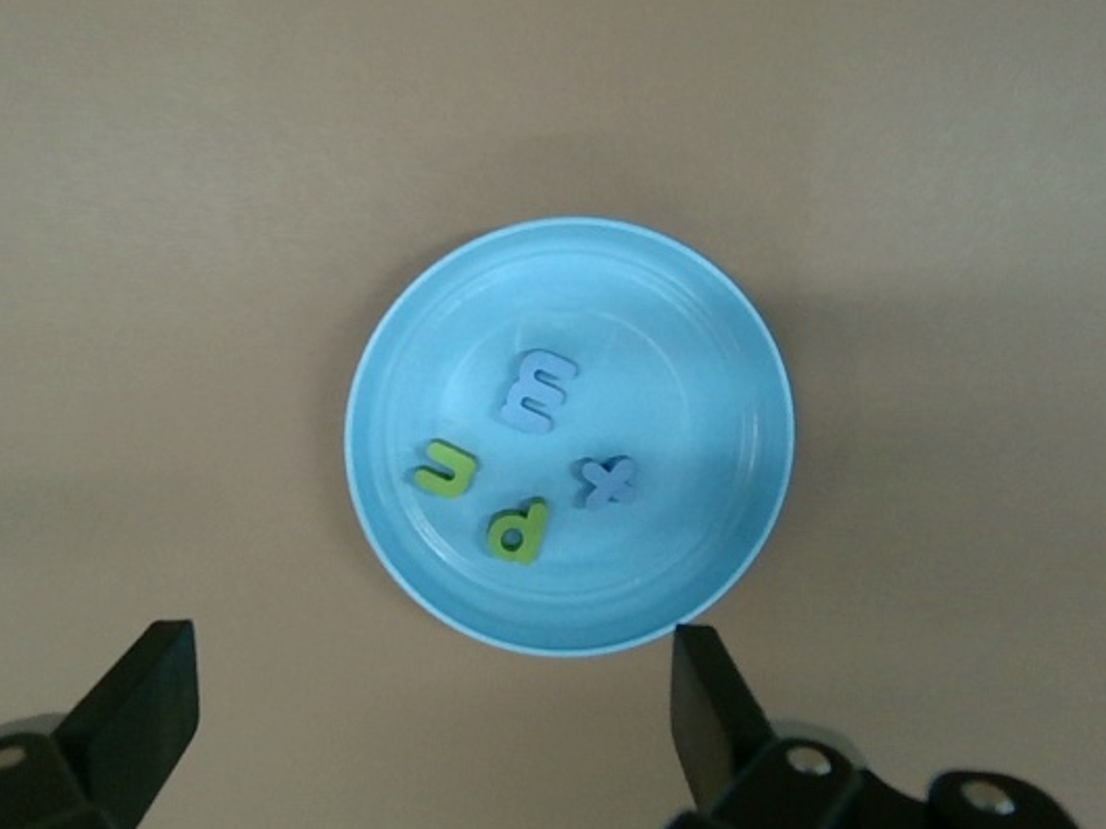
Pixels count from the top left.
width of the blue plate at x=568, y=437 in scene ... 19.7 centimeters
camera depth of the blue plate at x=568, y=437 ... 38.1 centimeters
